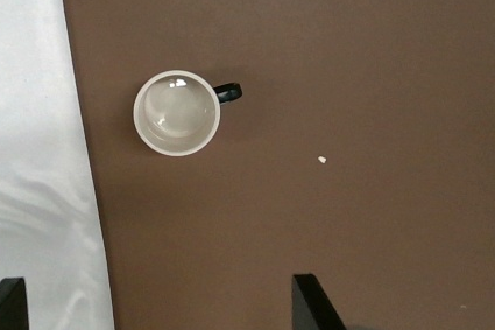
Q: how far are the fingertips from the cup, in metres?
Answer:
0.415
